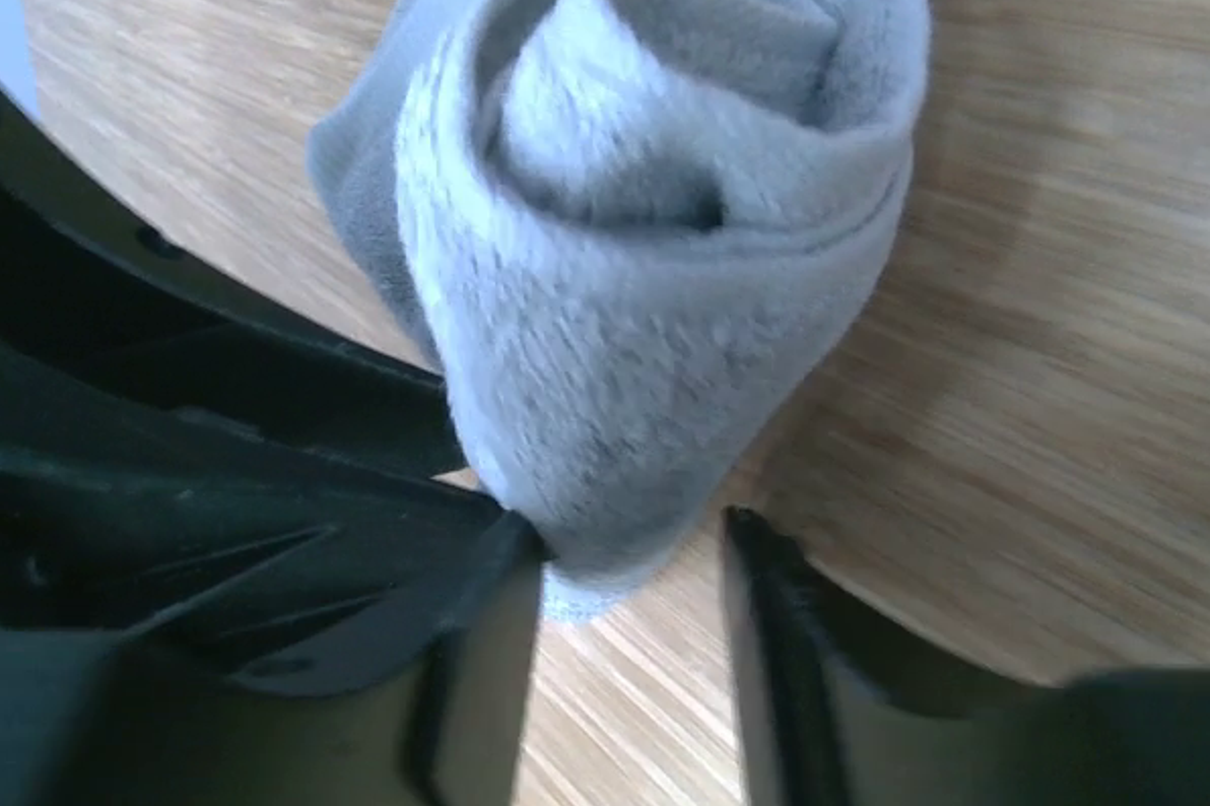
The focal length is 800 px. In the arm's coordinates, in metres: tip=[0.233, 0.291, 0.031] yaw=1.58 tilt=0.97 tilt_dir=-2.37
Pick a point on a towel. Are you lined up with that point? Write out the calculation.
Towel: pixel (616, 173)
Where the gripper would land if it went straight down: (629, 531)
Error right in the picture: about 0.032 m
Error up in the picture: about 0.060 m
Picture right, in the arm's axes = (cos(yaw), sin(yaw)) = (cos(1.58), sin(1.58)) = (-0.009, 1.000)
Picture up, in the arm's axes = (-sin(yaw), cos(yaw)) = (-1.000, -0.009)
Move = error right * picture right + error up * picture up = 0.032 * (-0.009, 1.000) + 0.060 * (-1.000, -0.009) = (-0.060, 0.031) m
Target = tip + move = (0.233, 0.291) + (-0.060, 0.031) = (0.173, 0.322) m
Length of the move = sqrt((-0.060)^2 + 0.031^2) = 0.068 m
Lined up (within 0.02 m)? 0.068 >= 0.02, so no
